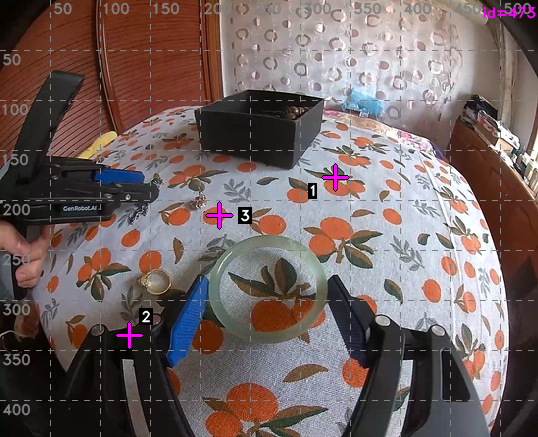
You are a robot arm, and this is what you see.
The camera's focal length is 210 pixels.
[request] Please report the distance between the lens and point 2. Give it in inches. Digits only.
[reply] 2.5
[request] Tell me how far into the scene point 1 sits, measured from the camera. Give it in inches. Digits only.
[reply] 8.2
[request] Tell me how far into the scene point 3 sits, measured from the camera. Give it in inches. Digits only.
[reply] 6.7
